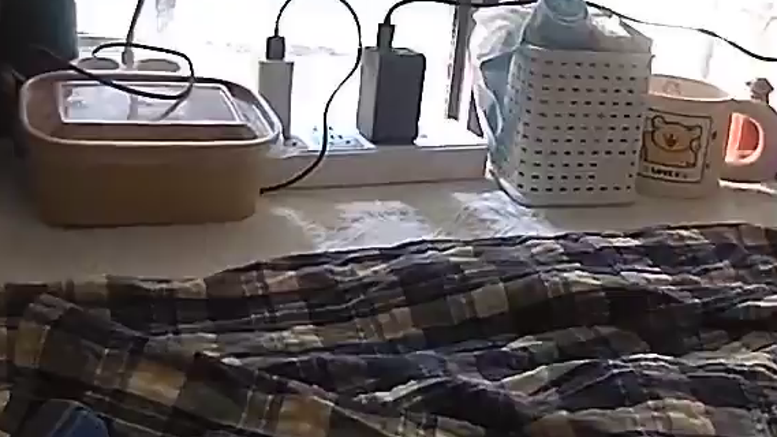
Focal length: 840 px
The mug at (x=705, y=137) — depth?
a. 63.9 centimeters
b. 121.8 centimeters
a

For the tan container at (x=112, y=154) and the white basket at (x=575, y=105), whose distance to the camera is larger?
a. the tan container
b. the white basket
b

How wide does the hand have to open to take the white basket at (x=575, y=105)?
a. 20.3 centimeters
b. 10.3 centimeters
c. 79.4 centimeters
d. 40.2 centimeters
b

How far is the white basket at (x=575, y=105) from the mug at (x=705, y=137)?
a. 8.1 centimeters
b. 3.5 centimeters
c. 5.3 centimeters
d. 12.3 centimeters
d

